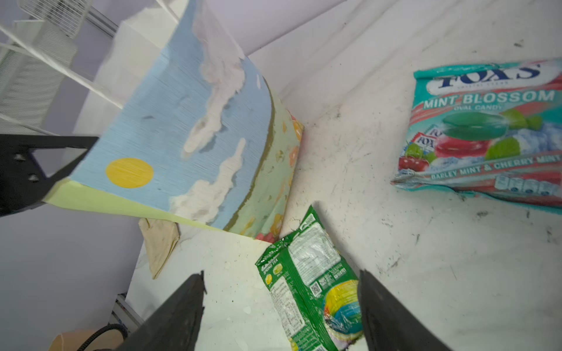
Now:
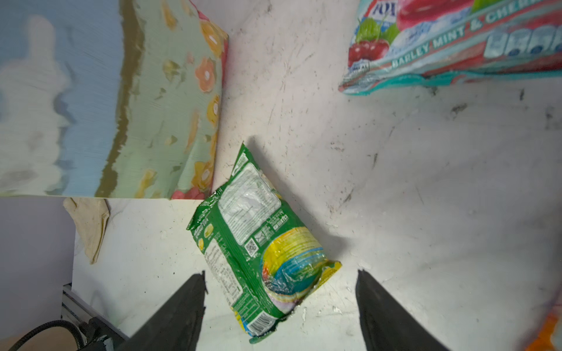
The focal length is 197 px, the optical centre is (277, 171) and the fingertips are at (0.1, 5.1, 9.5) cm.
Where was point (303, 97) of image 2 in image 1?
[361, 181]
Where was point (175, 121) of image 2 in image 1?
[273, 186]
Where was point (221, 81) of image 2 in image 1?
[297, 157]
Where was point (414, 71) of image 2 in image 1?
[447, 184]
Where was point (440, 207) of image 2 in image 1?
[470, 285]
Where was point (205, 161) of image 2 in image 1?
[281, 214]
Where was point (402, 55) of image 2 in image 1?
[438, 173]
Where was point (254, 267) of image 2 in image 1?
[317, 306]
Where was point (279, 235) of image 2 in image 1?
[339, 283]
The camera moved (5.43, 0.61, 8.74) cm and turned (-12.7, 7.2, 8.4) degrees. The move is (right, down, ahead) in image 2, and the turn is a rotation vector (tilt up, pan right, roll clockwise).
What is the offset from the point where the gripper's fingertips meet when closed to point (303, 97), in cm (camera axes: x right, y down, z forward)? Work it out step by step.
Same point in image 1: (361, 181)
Lens distortion: small, but non-square pixels can throw off triangulation
Depth by eye ≈ 20.2 cm
Right of the camera ≈ 2.7 cm
Down from the camera ≈ -7.0 cm
From the fingertips = (right, down, depth) − fingertips = (2.7, -7.0, 20.2) − (0.1, 5.1, 9.5) = (2.6, -12.1, 10.7) cm
Would closing now pinch that exact spot? no
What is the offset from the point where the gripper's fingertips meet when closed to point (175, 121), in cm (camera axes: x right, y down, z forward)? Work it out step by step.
Same point in image 1: (273, 186)
Lens distortion: small
With the camera's turn undone = (273, 186) rotated by (12.7, -7.2, -8.4) degrees = (247, 144)
Shift in x = 247 − 175 = 72 px
Pixels from centre = 247 − 277 = -30 px
Depth = (focal length × move right − pixels from centre × move ahead) ÷ shift = (197 × 5.43 − (-30) × 8.74) ÷ 72 = (1069.71 − (-262.2)) ÷ 72 = 1331.91 ÷ 72 = 18.5 cm
Right of the camera ≈ -9.5 cm
Down from the camera ≈ -4.3 cm
From the fingertips = (right, down, depth) − fingertips = (-9.5, -4.3, 18.5) − (0.1, 5.1, 9.5) = (-9.6, -9.4, 9.0) cm
Would closing now pinch that exact spot? no
